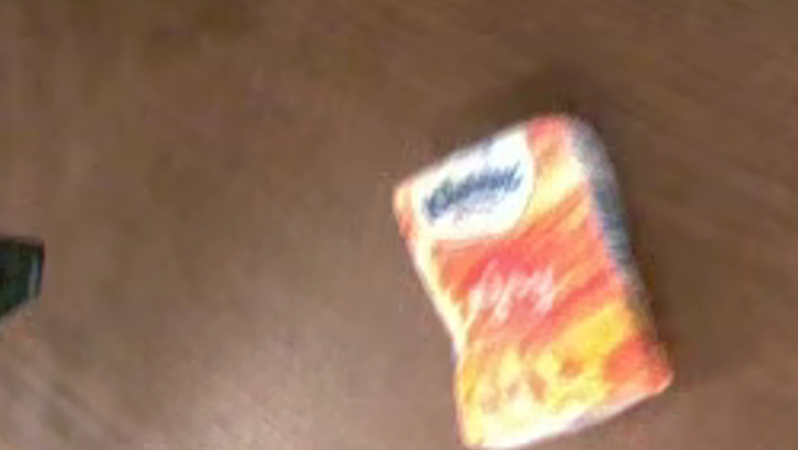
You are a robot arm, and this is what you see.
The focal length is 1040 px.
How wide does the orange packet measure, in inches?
about 2.0 inches
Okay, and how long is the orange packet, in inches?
about 3.1 inches
